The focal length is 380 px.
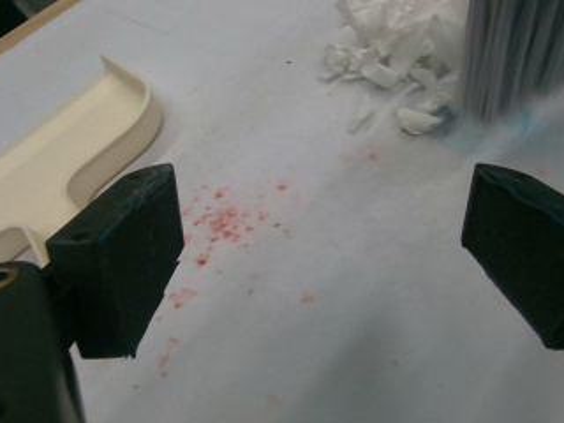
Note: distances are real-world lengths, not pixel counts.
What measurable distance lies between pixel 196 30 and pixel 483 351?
281 millimetres

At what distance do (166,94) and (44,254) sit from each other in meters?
0.128

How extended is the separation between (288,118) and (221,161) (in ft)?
0.142

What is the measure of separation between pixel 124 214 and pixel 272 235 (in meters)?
0.098

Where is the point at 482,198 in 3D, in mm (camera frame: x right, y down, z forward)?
(48, -3, 89)

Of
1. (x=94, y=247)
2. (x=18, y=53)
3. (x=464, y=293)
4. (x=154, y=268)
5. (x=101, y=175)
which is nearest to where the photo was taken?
(x=94, y=247)

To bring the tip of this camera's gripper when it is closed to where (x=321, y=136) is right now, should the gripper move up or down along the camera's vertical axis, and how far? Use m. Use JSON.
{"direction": "up", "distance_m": 0.034}

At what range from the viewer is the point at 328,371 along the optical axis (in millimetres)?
135

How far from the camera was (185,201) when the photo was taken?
0.197 m

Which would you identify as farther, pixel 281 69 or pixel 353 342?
pixel 281 69

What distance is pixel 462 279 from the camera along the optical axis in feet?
0.454

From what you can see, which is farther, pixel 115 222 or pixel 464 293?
pixel 464 293

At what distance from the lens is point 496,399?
0.116 meters

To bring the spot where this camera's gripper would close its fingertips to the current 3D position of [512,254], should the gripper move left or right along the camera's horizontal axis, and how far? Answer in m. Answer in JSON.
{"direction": "right", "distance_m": 0.040}

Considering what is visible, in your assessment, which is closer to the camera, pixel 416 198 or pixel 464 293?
pixel 464 293

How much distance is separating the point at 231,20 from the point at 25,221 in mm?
193

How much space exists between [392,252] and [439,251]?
0.060 ft

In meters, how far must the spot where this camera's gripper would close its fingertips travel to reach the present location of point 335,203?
0.066

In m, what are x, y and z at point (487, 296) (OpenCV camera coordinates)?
(0.074, 0.031, 0.133)

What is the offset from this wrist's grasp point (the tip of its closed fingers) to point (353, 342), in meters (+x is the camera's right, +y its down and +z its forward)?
(0.015, 0.052, 0.030)

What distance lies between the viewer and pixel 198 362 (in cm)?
15.0

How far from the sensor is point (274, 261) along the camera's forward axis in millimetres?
164

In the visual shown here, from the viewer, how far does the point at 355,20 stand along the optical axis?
0.767 feet

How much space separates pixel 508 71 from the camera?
152 millimetres

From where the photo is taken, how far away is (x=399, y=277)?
14.6cm

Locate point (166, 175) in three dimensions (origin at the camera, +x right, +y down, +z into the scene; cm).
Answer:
(-2.9, -0.9, 9.9)

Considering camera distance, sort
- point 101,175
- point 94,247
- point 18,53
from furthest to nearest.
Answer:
1. point 18,53
2. point 101,175
3. point 94,247
